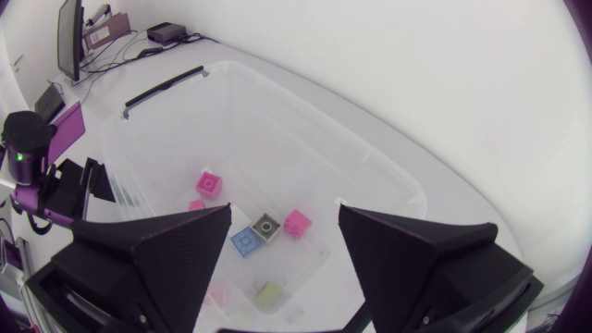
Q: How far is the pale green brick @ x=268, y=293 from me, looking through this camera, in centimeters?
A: 23.5 centimeters.
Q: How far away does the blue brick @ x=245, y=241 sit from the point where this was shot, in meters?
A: 0.261 meters.
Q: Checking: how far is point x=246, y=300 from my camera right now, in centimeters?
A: 22.6 centimeters.
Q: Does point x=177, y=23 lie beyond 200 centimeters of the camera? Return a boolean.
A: False
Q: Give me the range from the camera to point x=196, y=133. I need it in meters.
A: 0.275 meters.
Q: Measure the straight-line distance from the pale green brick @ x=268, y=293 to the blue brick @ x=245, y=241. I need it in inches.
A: 3.1 inches.
